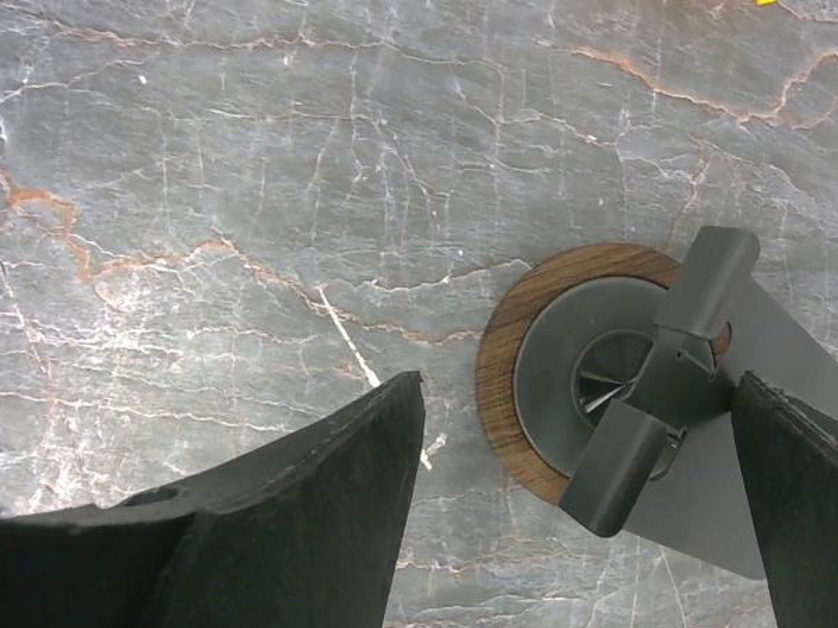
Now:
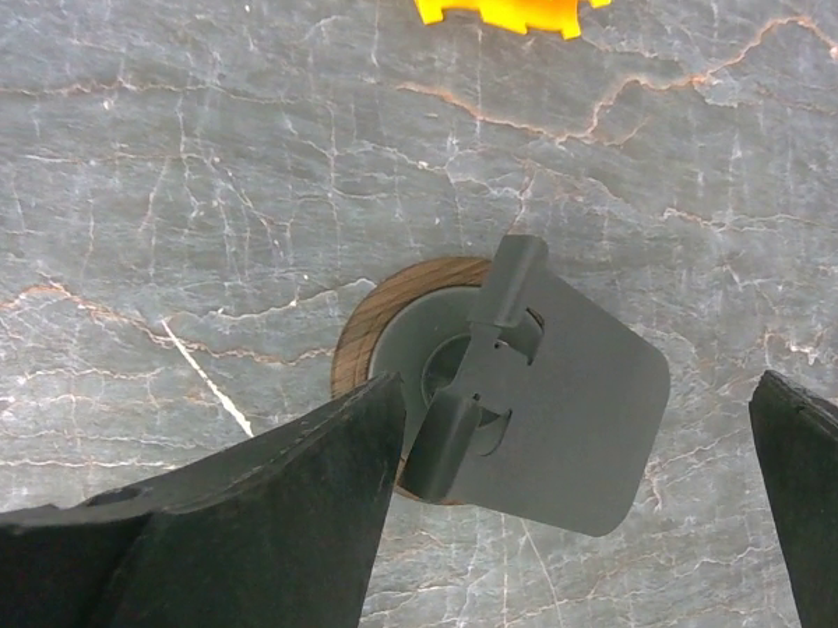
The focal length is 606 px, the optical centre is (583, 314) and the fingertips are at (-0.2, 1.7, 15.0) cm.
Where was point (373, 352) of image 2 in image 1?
[523, 340]
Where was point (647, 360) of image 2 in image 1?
[834, 383]
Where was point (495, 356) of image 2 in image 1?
[676, 366]
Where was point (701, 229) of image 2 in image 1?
out of view
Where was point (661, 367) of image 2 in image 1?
out of view
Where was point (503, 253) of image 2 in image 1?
[702, 246]
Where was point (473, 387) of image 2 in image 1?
[651, 400]
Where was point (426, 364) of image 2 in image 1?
[578, 362]
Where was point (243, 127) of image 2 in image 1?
[412, 89]
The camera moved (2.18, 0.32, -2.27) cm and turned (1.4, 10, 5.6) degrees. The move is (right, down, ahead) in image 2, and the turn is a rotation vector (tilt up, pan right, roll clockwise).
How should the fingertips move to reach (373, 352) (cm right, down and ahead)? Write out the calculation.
Same point in image 1: (523, 340)
Lens distortion: small
With the camera's turn undone = (523, 340) rotated by (-1.4, -10, -5.6) degrees = (417, 367)
Parallax in x = 417 - 373 = 44 px
Pixels from centre = 417 - 583 = -166 px
Depth = (focal length * move right - pixels from centre * move ahead) / parallax = (606 * 2.18 - (-166) * (-2.27)) / 44 = (1321.08 - 376.82) / 44 = 944.26 / 44 = 21.5 cm
Right of the camera = (x - centre x) * depth / focal length = (373 - 583) * 21.5 / 606 = -7.5 cm
Down from the camera = (y - centre y) * depth / focal length = (352 - 314) * 21.5 / 606 = 1.3 cm
Offset = (right, down, depth) - fingertips = (-7.5, 1.3, 21.5) - (-0.2, 1.7, 15.0) = (-7.3, -0.4, 6.5) cm
Is that point where the fingertips would close? no
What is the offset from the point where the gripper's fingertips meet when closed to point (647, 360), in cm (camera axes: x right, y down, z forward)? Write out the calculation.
Same point in image 1: (834, 383)
Lens distortion: small
With the camera's turn undone = (834, 383) rotated by (-1.4, -10, -5.6) degrees = (724, 375)
Parallax in x = 724 - 647 = 77 px
Pixels from centre = 724 - 583 = 141 px
Depth = (focal length * move right - pixels from centre * move ahead) / parallax = (606 * 2.18 - 141 * (-2.27)) / 77 = (1321.08 - (-320.07)) / 77 = 1641.15 / 77 = 21.3 cm
Right of the camera = (x - centre x) * depth / focal length = (647 - 583) * 21.3 / 606 = 2.2 cm
Down from the camera = (y - centre y) * depth / focal length = (360 - 314) * 21.3 / 606 = 1.6 cm
Offset = (right, down, depth) - fingertips = (2.2, 1.6, 21.3) - (-0.2, 1.7, 15.0) = (2.4, -0.1, 6.3) cm
Is that point where the fingertips would close? no
